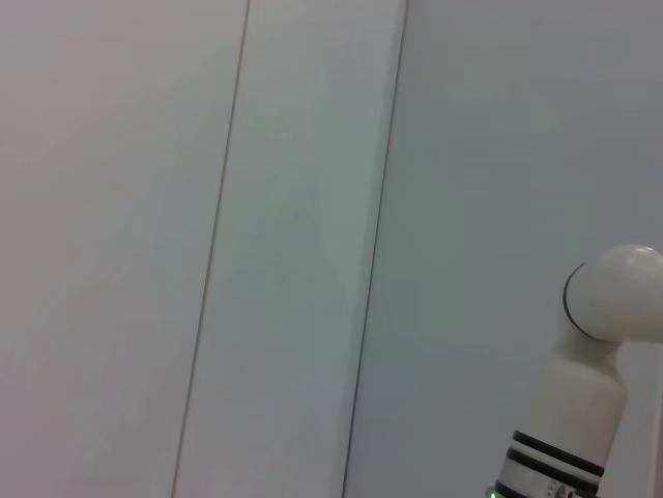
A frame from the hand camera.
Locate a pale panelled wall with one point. (206, 249)
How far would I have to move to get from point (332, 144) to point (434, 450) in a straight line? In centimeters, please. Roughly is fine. 44 cm
